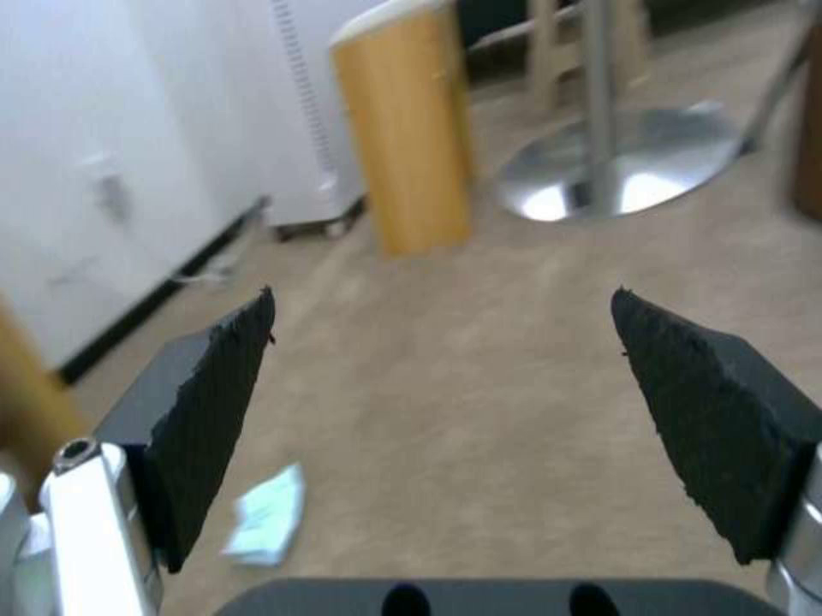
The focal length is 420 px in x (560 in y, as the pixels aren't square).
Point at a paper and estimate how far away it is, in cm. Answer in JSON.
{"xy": [265, 518], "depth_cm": 60.2}
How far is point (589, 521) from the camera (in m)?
0.47
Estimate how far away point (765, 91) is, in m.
1.10
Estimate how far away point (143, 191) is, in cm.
135.9
